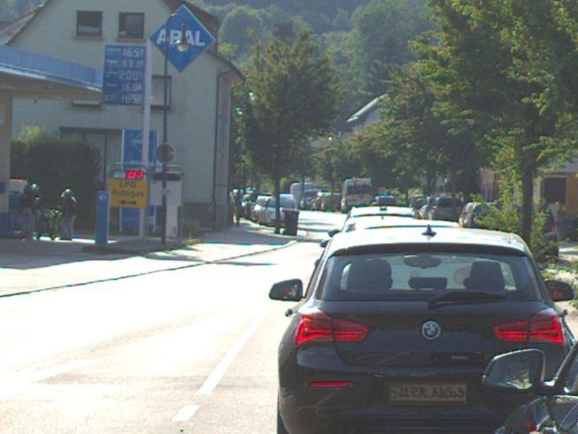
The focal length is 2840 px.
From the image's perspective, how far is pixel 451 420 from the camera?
606 inches

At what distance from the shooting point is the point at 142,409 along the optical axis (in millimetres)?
21753

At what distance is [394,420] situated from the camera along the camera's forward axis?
15.6 m

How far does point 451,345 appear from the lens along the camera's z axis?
51.0ft

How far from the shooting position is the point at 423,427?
15.6 metres

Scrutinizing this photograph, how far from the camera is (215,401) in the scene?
22901 millimetres

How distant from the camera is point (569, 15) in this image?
134 ft

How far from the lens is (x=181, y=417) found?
20.9 m
